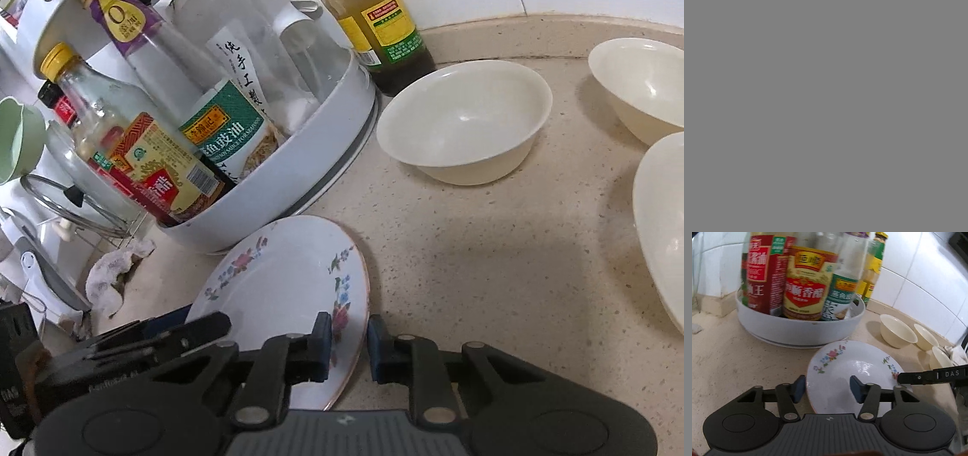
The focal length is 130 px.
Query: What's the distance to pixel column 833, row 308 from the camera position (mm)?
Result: 210
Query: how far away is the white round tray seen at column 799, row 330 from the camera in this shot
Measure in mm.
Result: 174
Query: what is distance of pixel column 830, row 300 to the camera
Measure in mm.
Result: 201
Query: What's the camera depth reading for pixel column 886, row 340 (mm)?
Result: 292
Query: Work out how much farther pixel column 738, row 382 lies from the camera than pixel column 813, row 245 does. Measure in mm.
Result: 24
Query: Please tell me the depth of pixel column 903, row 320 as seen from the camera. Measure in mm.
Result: 424
